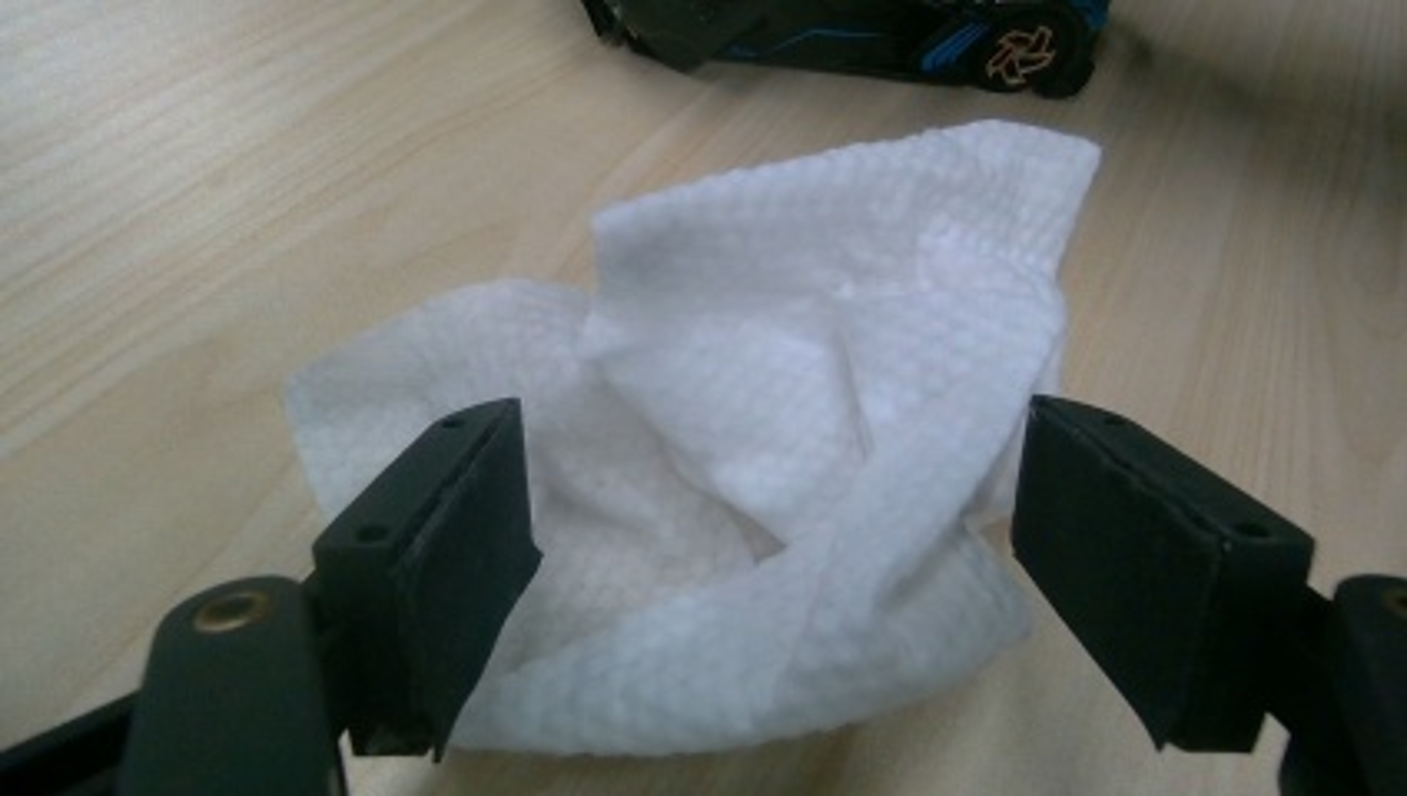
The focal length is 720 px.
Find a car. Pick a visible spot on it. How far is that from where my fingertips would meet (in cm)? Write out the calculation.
Where the fingertips would meet: at (765, 446), depth ≈ 11.4 cm
Car: at (1000, 44), depth ≈ 18.1 cm
Ahead = object depth - fingertip depth = 18.1 - 11.4 = 6.7 cm
Right of the fingertips ≈ 6.5 cm
Down from the fingertips ≈ -9.7 cm
Total distance = sqrt(ahead^2 + right^2 + down^2) = sqrt(6.7^2 + 6.5^2 + (-9.7)^2) = 13.5 cm
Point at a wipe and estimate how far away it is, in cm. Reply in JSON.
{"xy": [774, 393], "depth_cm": 9.4}
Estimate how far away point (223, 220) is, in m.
0.14
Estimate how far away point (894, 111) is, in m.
0.18
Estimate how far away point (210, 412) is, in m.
0.12
